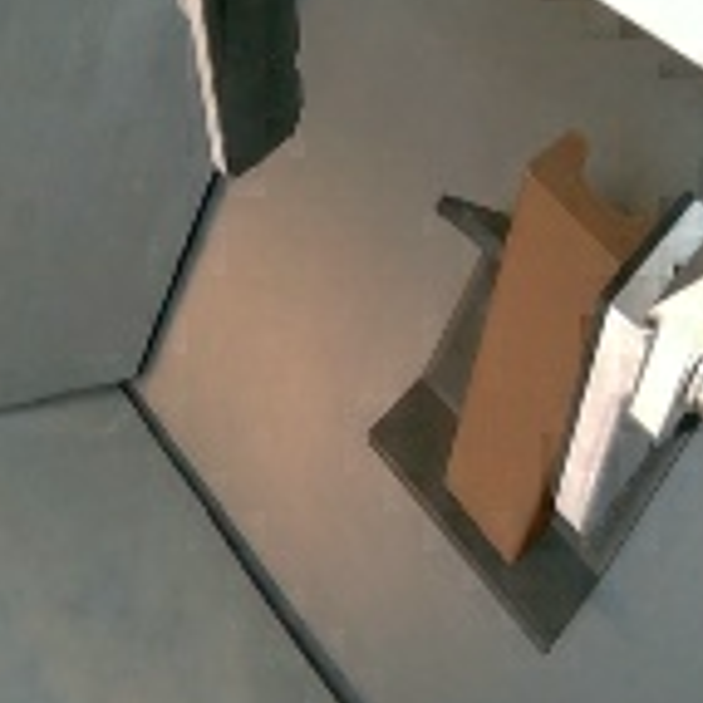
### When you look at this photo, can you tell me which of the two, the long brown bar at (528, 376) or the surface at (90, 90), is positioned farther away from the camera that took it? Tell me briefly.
I think the surface at (90, 90).

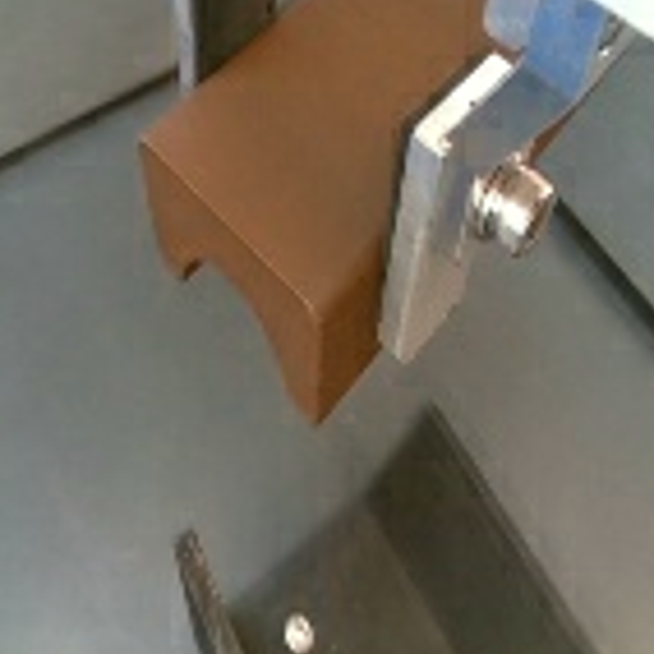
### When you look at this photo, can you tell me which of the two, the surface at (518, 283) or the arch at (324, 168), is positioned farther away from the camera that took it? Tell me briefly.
I think the surface at (518, 283).

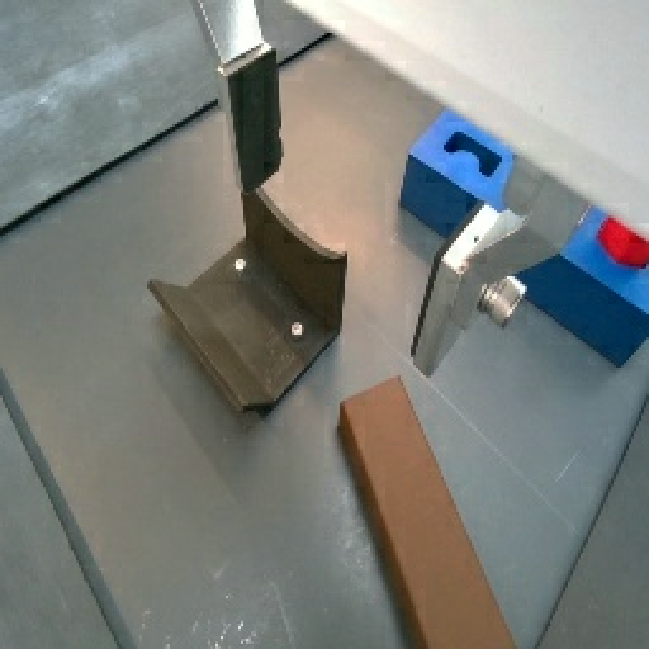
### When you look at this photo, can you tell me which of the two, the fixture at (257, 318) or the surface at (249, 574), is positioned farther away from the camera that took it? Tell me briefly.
I think the fixture at (257, 318).

